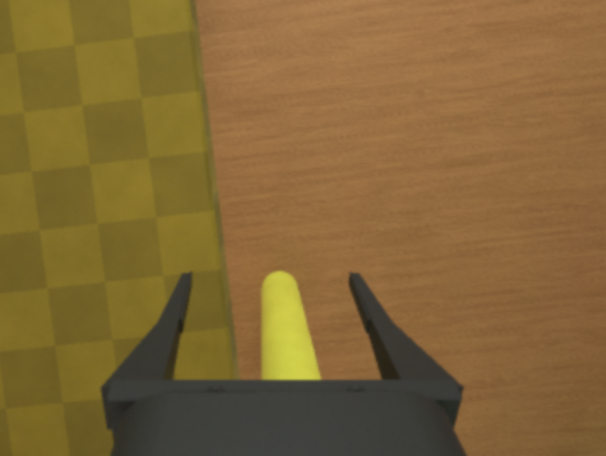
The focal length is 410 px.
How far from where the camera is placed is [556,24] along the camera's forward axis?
101.0 cm

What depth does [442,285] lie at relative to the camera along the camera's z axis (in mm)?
1109

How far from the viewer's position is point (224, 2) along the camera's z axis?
3.002ft

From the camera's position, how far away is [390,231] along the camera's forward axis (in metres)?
1.07

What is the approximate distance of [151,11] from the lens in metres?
0.20

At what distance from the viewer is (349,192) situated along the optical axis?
103.9cm

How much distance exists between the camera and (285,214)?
103.3cm

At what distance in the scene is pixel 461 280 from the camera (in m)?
1.11
